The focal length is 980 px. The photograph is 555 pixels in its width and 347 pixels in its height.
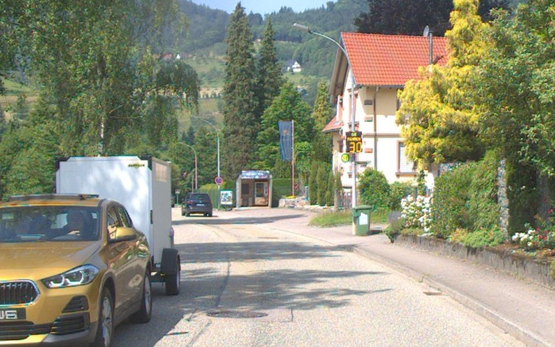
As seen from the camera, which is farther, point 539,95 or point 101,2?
point 101,2

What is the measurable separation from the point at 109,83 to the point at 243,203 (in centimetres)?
3091

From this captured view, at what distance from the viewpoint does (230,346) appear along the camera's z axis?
33.2 feet

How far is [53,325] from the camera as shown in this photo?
9.24 meters

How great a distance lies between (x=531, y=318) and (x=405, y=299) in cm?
353

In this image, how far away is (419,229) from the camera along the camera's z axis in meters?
27.0

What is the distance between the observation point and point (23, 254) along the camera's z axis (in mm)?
9689

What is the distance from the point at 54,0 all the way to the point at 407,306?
436 inches

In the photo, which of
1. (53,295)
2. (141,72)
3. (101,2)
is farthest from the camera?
(141,72)

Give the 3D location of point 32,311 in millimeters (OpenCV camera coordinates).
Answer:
(-2265, 1225, 9254)

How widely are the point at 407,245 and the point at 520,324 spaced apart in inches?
661

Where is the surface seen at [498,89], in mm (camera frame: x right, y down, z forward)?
(3975, -1436, 17379)

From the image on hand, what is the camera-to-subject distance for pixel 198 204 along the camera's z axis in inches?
2667

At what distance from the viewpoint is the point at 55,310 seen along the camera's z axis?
30.4 feet

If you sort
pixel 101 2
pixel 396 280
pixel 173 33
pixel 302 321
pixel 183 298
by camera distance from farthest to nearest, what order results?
pixel 173 33 > pixel 101 2 > pixel 396 280 > pixel 183 298 > pixel 302 321

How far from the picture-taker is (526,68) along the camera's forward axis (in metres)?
16.5

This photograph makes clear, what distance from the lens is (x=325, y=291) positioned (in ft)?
52.3

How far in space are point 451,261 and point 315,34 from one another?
17.2m

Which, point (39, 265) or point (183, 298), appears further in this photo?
point (183, 298)

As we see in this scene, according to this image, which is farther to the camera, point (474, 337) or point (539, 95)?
point (539, 95)

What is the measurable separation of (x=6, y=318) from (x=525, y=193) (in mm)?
12044

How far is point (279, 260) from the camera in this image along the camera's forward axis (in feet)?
78.4

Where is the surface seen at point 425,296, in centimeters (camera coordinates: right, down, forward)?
(232, 184, 1520)
